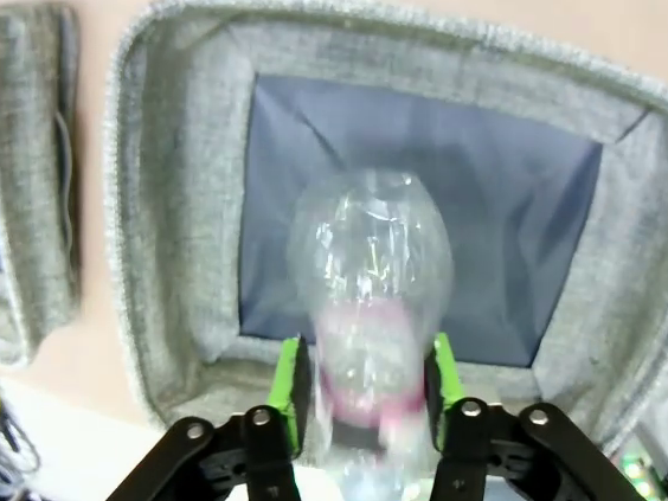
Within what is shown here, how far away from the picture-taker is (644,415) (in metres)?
0.86

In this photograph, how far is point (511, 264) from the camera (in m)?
0.25

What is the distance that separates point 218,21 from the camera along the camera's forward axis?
17.7cm

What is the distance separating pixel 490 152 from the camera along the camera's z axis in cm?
22.0

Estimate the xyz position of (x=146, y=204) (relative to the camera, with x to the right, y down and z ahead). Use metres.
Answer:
(-0.085, -0.021, 0.183)

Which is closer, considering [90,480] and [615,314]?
[615,314]

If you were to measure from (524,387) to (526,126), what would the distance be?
17.8 cm

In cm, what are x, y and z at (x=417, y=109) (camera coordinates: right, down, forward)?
(4.3, -7.3, 21.4)

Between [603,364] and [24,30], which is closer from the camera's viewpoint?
[24,30]

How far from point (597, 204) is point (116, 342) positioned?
13.33 inches

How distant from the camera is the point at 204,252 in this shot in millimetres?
243

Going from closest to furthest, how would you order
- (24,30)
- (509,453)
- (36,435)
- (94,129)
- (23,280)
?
(509,453) → (24,30) → (23,280) → (94,129) → (36,435)

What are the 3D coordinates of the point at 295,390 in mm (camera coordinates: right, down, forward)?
(-11, 40, 119)

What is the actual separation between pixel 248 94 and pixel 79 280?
175 mm

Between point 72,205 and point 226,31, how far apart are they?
14.8 cm

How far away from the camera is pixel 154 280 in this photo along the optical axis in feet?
0.67

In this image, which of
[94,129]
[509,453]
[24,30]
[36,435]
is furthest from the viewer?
[36,435]

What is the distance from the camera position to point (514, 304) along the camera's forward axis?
0.845 ft

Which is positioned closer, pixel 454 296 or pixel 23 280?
pixel 23 280

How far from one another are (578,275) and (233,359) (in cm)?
22.9

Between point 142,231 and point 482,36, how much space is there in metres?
0.16

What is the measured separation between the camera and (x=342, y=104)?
21.4 cm

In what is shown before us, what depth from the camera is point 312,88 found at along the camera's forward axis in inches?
8.30
